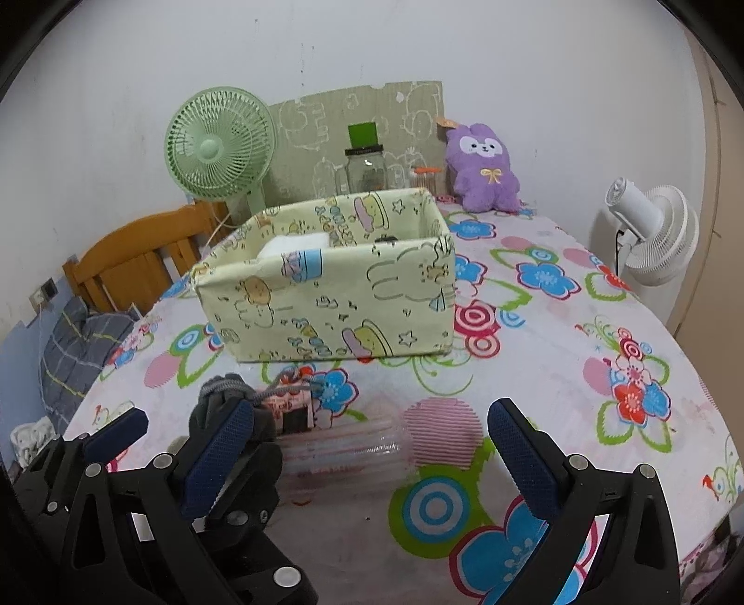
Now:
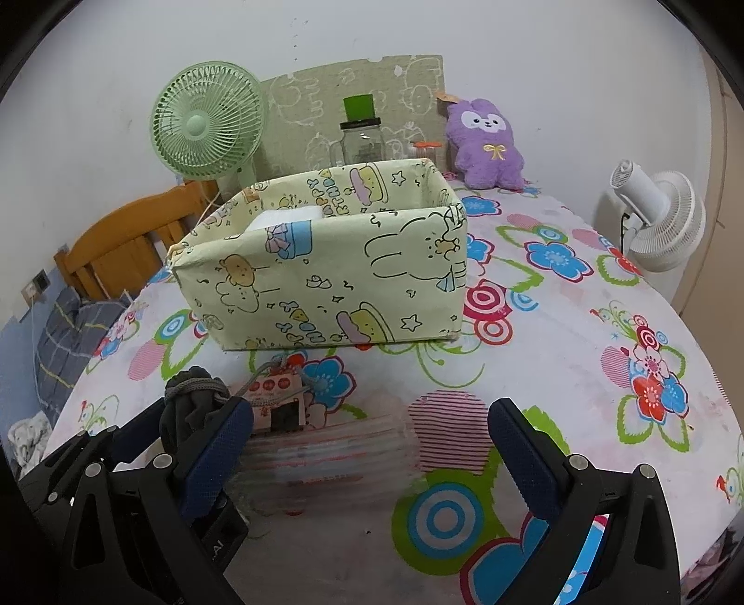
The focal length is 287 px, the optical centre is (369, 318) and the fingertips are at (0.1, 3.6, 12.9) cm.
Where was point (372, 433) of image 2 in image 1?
[373, 431]
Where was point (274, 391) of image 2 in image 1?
[286, 397]
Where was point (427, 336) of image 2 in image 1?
[422, 350]
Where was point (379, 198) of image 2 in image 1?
[380, 225]
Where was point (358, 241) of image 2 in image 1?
[361, 268]
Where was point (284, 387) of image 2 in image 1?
[295, 395]
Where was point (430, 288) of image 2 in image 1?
[423, 308]
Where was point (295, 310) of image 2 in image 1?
[306, 326]
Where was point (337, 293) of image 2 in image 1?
[343, 312]
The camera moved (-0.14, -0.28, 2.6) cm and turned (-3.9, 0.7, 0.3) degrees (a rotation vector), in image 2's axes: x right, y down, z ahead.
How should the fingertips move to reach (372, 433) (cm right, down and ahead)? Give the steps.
In image 1: (373, 431)
Lens distortion: small
Without the rotation = (373, 431) rotated by (3.9, -0.7, -0.3) degrees = (370, 409)
Parallax in y = 409 - 433 = -24 px
Pixels from centre = 409 - 318 = 91 px
Depth = (focal length × move down - pixels from centre × move ahead) / parallax = (287 × (-0.28) - 91 × 2.6) / (-24) = (-80.36 - 236.6) / (-24) = -316.96 / (-24) = 13.2 cm
Right of the camera ≈ 0.1 cm
Down from the camera ≈ 5.6 cm
From the fingertips = (right, down, depth) - fingertips = (0.1, 5.6, 13.2) - (0.1, 3.6, 12.9) = (0.0, 2.0, 0.3) cm
Is that point where the fingertips would close? no
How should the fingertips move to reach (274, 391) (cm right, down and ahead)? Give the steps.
In image 1: (286, 397)
Lens distortion: small
Without the rotation = (286, 397) rotated by (3.9, -0.7, -0.3) degrees = (284, 377)
Parallax in y = 377 - 391 = -14 px
Pixels from centre = 377 - 318 = 59 px
Depth = (focal length × move down - pixels from centre × move ahead) / parallax = (287 × (-0.28) - 59 × 2.6) / (-14) = (-80.36 - 153.4) / (-14) = -233.76 / (-14) = 16.7 cm
Right of the camera ≈ -5.9 cm
Down from the camera ≈ 4.4 cm
From the fingertips = (right, down, depth) - fingertips = (-5.9, 4.4, 16.7) - (0.1, 3.6, 12.9) = (-6.0, 0.8, 3.8) cm
Is that point where the fingertips would close? no
